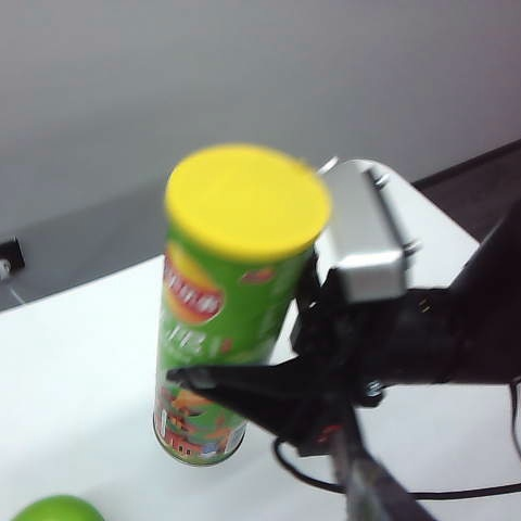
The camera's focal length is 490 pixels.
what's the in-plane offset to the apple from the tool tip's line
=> About 90 mm to the left and 229 mm down.
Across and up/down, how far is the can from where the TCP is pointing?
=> 28 mm to the right and 1 mm up to line up with the can.
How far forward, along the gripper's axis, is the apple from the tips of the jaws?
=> Around 150 mm forward.
